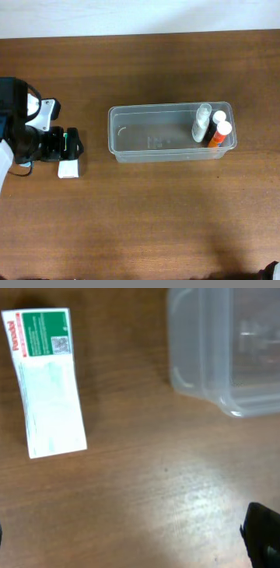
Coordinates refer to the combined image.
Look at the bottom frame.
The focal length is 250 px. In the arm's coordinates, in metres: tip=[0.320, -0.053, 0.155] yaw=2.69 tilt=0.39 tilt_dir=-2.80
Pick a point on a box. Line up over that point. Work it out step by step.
Box: pixel (46, 384)
Where the gripper would land: (80, 439)
Error right in the image ≈ -0.027 m
Error up in the image ≈ 0.048 m
Image right, in the arm's axes = (cos(yaw), sin(yaw)) = (cos(2.69), sin(2.69)) = (-0.900, 0.436)
Image up, in the arm's axes = (-sin(yaw), cos(yaw)) = (-0.436, -0.900)
Move = error right × image right + error up × image up = -0.027 × (-0.900, 0.436) + 0.048 × (-0.436, -0.900) = (0.003, -0.055) m
New position = tip + move = (0.320, -0.053) + (0.003, -0.055) = (0.323, -0.108) m
Length of the move = √(0.003² + (-0.055)²) = 0.055 m
Lined up already (within 0.02 m)? 0.055 ≥ 0.02, so no
